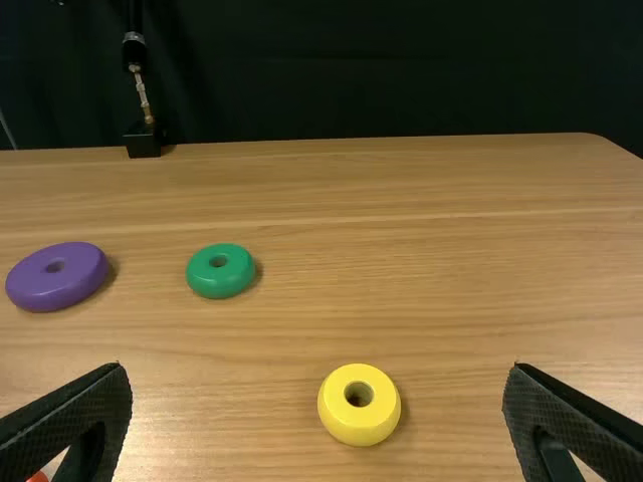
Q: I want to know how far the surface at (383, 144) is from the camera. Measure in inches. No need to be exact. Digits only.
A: 23
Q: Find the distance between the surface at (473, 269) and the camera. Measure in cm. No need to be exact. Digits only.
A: 35
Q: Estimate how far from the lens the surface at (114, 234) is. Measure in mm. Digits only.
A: 405
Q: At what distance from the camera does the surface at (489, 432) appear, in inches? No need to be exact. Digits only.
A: 9
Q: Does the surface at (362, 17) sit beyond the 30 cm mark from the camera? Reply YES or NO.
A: YES
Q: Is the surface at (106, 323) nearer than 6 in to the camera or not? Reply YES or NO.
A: NO
